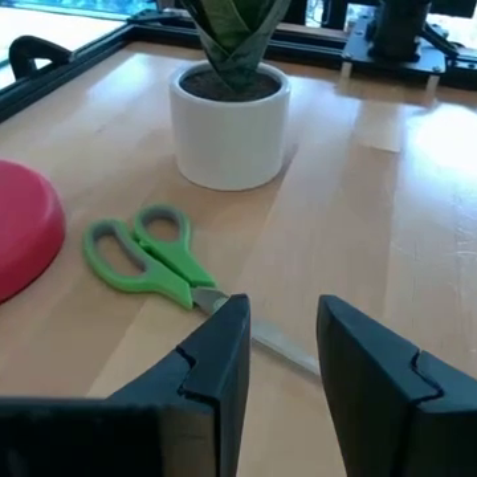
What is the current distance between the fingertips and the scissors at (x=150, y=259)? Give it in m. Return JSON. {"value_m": 0.185}
